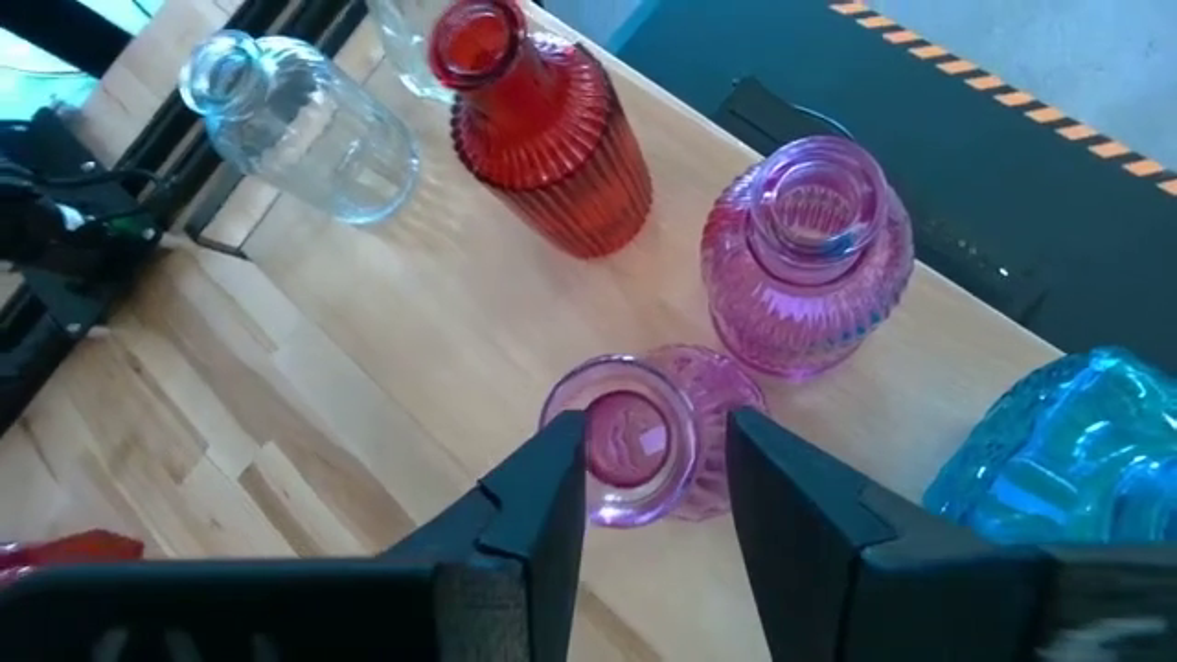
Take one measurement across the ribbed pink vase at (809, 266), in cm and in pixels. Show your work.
Real span ≈ 5.8 cm
Edge pixels: (747, 173), (859, 341)
Span in pixels = sqrt((859 - 747)^2 + (341 - 173)^2) = 202 px
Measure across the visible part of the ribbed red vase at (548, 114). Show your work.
Real span ≈ 5.5 cm
Edge pixels: (481, 182), (598, 65)
Span in pixels = sqrt((598 - 481)^2 + (182 - 65)^2) = 165 px
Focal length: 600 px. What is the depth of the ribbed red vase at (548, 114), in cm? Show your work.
Depth = focal length * real span / span in pixels = 600 * 5.5 / 165 = 20.0 cm
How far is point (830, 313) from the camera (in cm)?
16.4
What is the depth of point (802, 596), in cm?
7.2
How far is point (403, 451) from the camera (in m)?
0.449
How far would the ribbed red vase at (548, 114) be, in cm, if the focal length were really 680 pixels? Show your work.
Depth = focal length * real span / span in pixels = 680 * 5.5 / 165 = 22.7 cm
